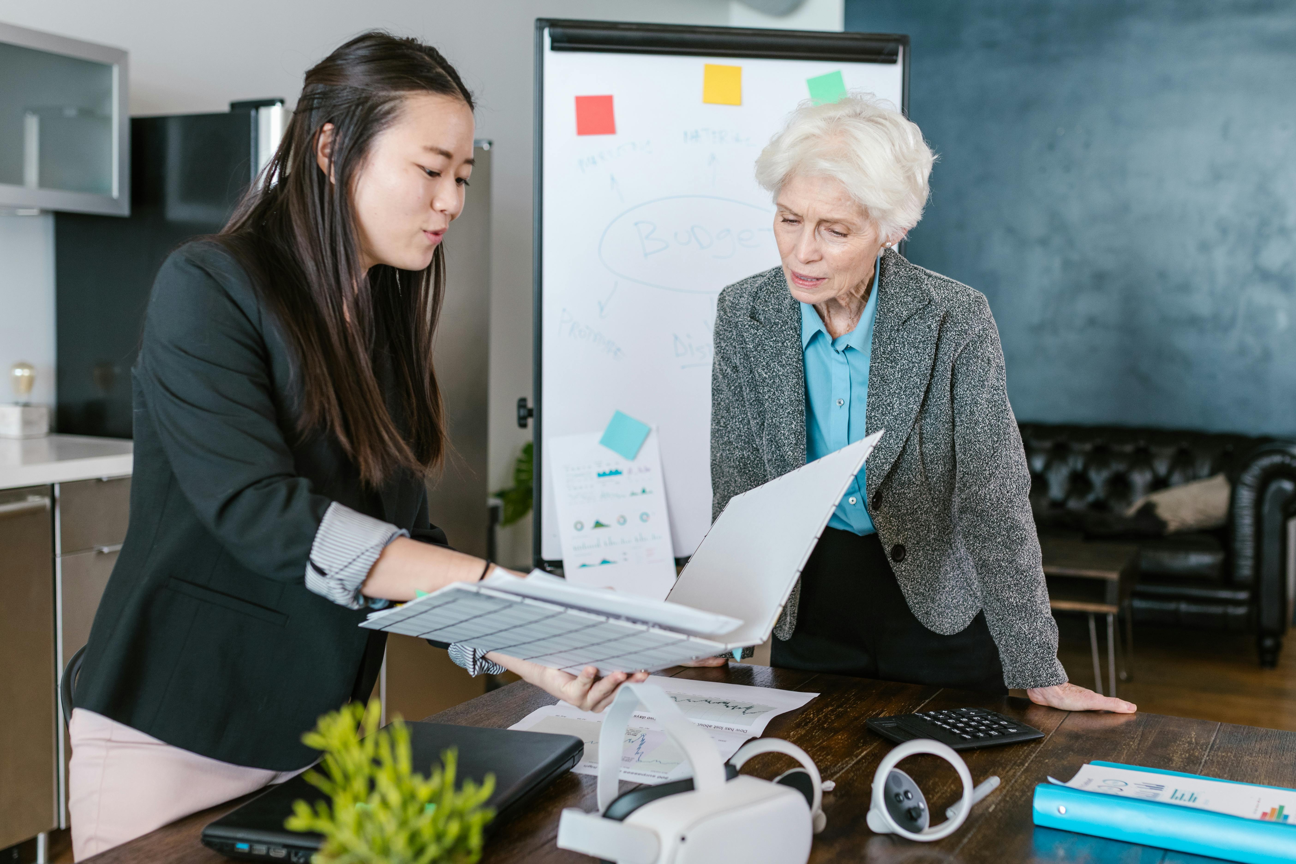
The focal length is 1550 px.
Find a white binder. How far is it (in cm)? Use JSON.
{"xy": [644, 626], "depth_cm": 122.3}
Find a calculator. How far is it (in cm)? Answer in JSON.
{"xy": [955, 728], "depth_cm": 159.4}
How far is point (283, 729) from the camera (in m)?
1.495
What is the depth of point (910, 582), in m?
1.955
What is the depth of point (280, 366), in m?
1.453
